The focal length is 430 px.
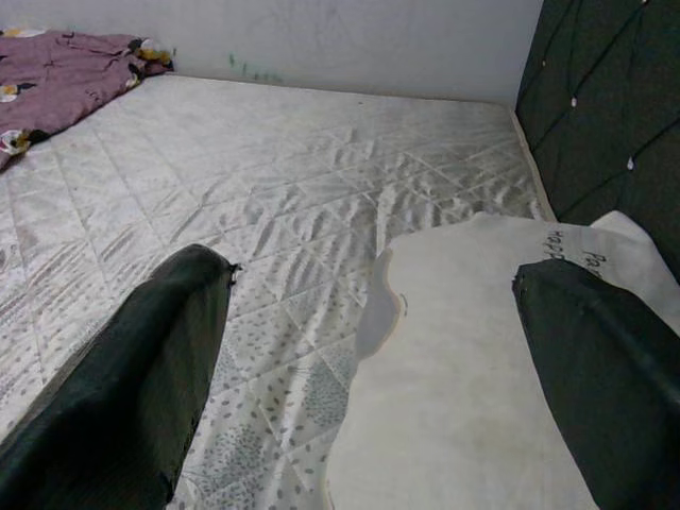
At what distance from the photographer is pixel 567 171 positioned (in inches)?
30.54

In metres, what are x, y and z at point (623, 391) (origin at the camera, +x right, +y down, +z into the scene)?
(0.044, 0.022, 0.068)

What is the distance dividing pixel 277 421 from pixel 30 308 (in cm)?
39.8

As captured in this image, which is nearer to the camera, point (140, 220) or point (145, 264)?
point (145, 264)

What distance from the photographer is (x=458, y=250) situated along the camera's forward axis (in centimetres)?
50.6

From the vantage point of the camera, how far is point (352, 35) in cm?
123.1

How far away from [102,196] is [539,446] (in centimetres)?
83.9

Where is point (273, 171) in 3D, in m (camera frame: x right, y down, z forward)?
(-0.144, -0.165, 0.924)

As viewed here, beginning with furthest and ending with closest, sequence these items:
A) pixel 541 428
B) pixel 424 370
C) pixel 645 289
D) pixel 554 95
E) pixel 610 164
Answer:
pixel 554 95 > pixel 610 164 > pixel 645 289 > pixel 424 370 > pixel 541 428

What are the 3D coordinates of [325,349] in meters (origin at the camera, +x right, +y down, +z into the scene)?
(-0.021, 0.131, 0.570)

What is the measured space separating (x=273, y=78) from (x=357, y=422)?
47.89 inches

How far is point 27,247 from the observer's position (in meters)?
0.712

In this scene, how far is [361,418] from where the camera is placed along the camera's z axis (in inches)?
14.35

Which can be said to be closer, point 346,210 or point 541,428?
point 541,428

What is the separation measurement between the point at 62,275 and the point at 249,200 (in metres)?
0.332

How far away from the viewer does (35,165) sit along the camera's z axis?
0.926 m

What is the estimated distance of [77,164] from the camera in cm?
93.2

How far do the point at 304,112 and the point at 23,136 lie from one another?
0.658 metres

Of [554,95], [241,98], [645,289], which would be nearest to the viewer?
[645,289]

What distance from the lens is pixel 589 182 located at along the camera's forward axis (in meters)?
0.686

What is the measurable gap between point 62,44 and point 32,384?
1.267m

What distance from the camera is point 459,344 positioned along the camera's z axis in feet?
1.223

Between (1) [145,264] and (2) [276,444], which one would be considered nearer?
(2) [276,444]
